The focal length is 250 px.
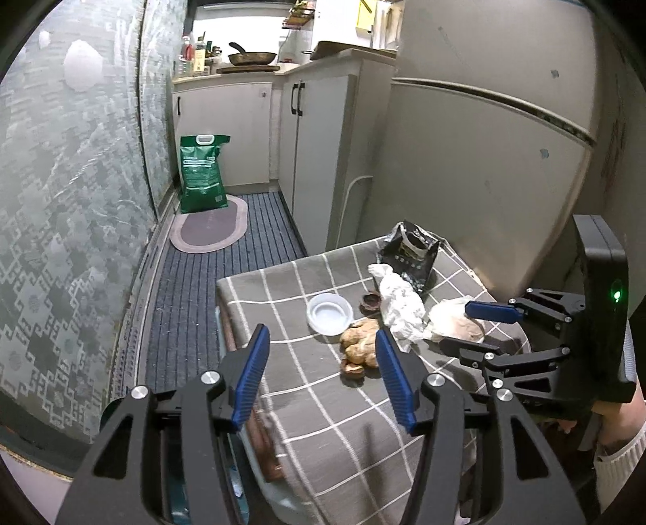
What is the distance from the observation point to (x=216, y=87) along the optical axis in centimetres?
93.3

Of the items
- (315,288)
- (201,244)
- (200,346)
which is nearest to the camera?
(315,288)

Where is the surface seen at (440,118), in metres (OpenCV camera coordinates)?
(0.182, -0.226, 0.294)

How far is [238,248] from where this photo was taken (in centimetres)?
100.6

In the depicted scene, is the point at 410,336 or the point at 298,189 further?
the point at 298,189

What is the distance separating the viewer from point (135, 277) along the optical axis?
63.2cm

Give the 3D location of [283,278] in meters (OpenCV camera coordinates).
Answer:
(-0.035, 0.010, 0.232)

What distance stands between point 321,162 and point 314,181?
9.2 centimetres

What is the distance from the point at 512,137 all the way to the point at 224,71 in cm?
131.8

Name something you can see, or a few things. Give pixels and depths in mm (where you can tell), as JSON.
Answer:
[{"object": "brown crumpled wrapper", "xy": [359, 343], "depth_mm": 185}, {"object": "teal bin", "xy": [179, 502]}, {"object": "grey checked cloth", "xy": [323, 404], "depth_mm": 154}, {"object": "pale crumpled wad", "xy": [451, 318], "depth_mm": 200}, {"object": "black snack bag", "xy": [411, 250], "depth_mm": 249}, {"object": "patterned glass partition", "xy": [60, 242]}]

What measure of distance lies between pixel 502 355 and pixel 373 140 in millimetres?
501

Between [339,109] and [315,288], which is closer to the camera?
[315,288]

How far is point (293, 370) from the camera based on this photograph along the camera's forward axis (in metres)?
0.175

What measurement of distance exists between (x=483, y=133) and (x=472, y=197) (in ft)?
0.294

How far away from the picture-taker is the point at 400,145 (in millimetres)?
410

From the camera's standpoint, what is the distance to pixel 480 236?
27.6 centimetres

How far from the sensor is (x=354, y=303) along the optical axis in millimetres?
239

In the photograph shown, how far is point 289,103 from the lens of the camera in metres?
0.929
